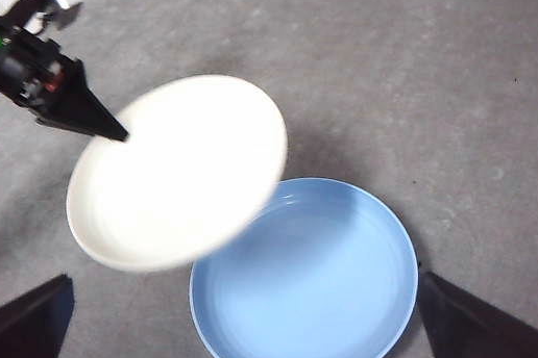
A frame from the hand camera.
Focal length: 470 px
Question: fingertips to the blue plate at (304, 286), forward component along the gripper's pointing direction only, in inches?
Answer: 10.0 in more.

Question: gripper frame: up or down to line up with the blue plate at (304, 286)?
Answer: It's down in the gripper's frame.

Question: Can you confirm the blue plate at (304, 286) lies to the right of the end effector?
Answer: yes

